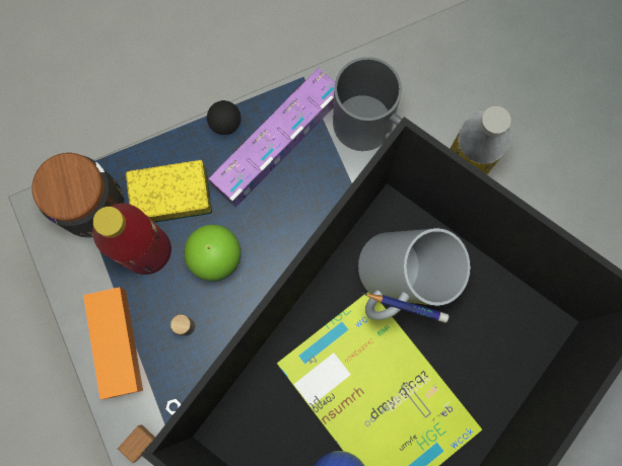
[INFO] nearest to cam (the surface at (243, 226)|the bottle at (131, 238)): The bottle at (131, 238)
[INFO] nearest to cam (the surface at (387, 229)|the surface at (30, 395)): The surface at (387, 229)
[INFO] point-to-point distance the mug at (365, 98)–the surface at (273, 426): 42.4 cm
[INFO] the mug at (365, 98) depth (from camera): 96.9 cm
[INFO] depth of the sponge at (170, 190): 91.6 cm
